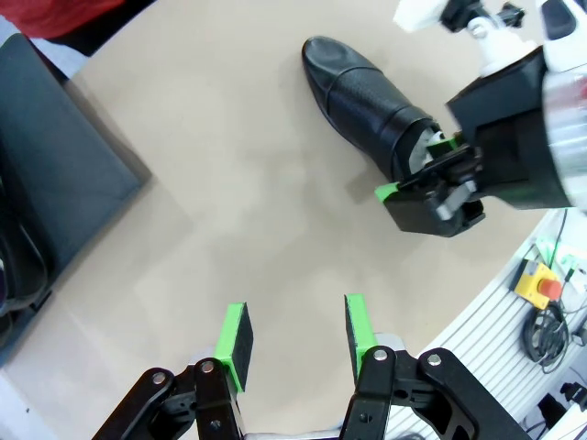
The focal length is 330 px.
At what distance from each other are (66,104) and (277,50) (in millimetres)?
250

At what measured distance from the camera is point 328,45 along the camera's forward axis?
34.1 cm

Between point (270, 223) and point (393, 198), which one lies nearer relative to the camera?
point (393, 198)

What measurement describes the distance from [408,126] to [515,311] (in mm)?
532

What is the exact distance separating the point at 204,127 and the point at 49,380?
0.450 meters

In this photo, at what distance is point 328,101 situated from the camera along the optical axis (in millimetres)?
344

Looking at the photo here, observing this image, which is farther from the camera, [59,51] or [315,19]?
[59,51]

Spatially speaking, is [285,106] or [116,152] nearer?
[116,152]

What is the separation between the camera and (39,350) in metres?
0.370

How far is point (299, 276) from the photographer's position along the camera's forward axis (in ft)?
1.286

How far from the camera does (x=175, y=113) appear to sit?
36.4cm

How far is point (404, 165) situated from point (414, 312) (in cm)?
20.8

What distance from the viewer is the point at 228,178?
376mm

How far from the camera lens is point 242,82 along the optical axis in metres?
0.367

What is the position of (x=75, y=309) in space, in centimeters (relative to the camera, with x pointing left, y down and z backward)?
(29.7, 11.4, -37.1)

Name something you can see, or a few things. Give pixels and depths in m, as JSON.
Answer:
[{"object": "stand", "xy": [55, 175], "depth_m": 0.283}]

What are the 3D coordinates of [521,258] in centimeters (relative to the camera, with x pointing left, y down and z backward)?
(-45.8, 6.8, -56.4)

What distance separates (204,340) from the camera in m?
0.389
